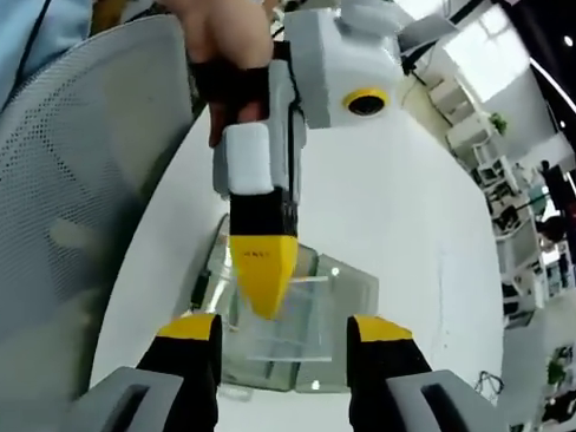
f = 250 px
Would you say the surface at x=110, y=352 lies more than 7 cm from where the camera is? Yep
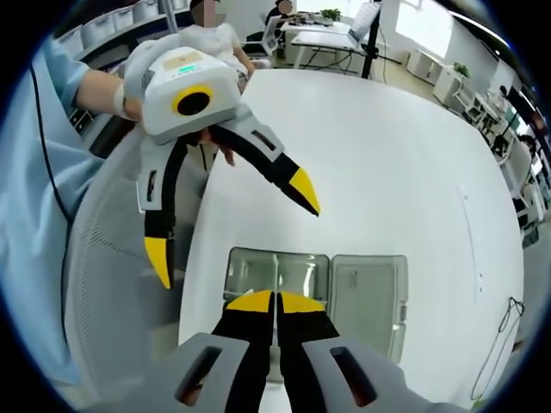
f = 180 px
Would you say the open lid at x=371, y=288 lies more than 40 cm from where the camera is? Nope
